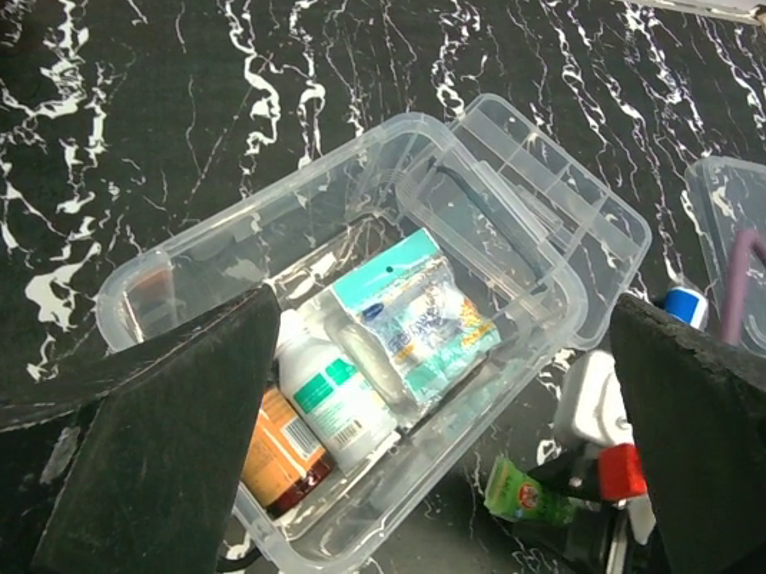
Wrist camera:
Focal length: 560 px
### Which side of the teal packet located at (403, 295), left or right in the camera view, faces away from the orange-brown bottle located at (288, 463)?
right

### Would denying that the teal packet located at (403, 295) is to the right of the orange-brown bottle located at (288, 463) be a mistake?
yes

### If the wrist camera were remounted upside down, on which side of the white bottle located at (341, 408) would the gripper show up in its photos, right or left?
left

